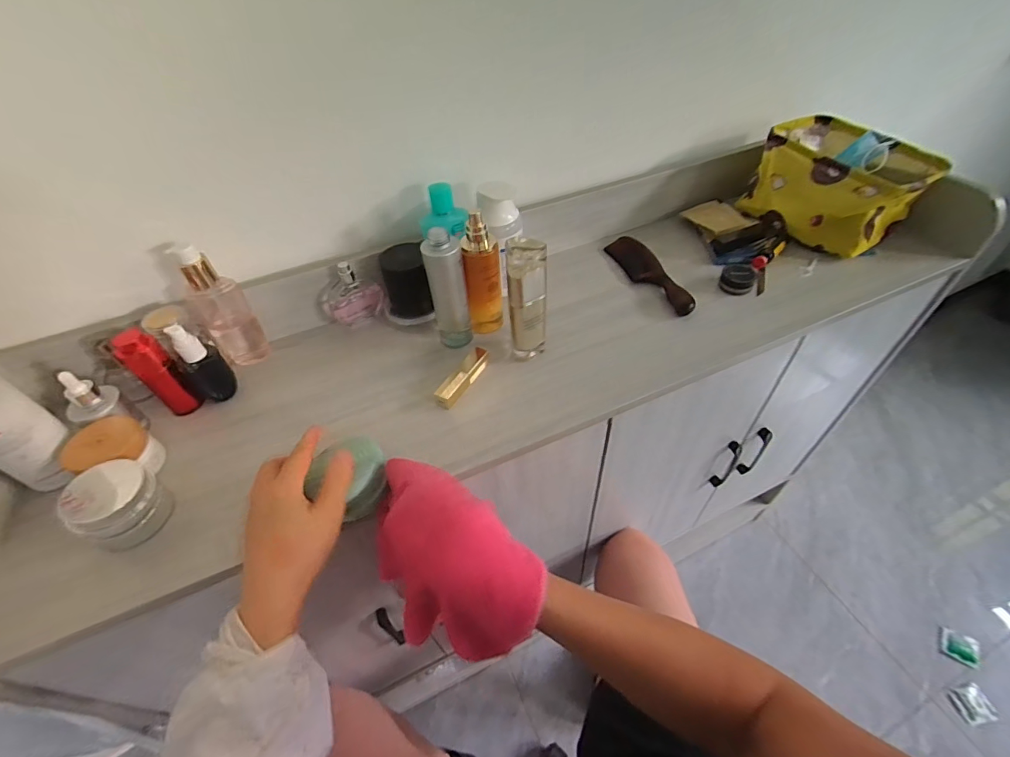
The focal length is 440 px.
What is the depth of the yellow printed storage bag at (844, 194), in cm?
66.0
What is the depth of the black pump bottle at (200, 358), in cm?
47.6
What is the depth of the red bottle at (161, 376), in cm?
47.9
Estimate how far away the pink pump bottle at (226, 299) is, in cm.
50.6
